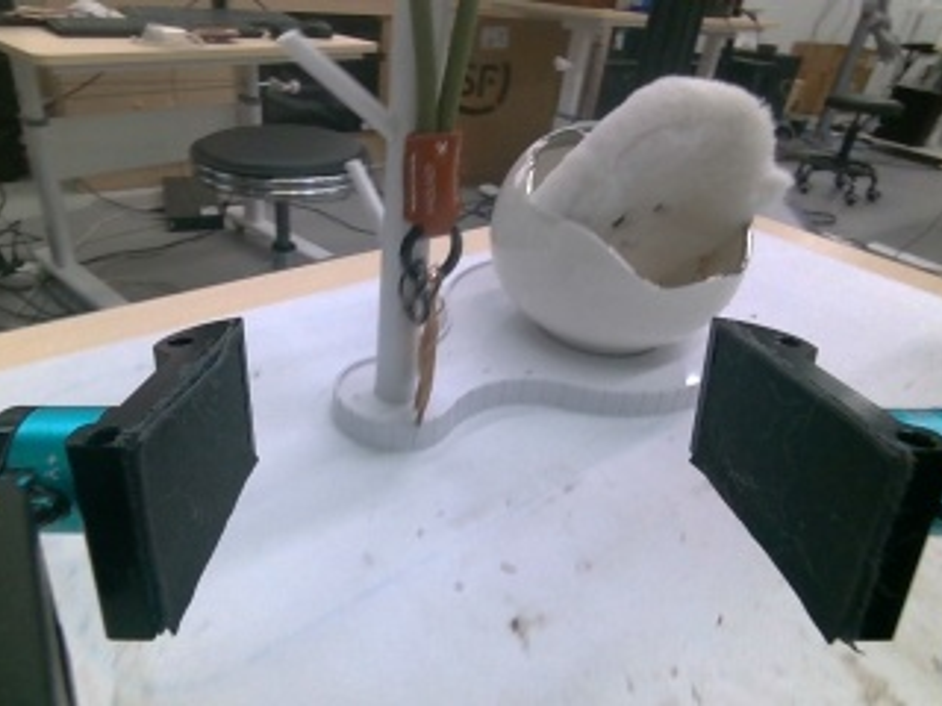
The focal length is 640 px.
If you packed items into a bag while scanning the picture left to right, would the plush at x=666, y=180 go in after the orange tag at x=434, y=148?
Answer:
yes
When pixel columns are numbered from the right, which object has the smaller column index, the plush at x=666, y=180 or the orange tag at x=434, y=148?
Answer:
the plush
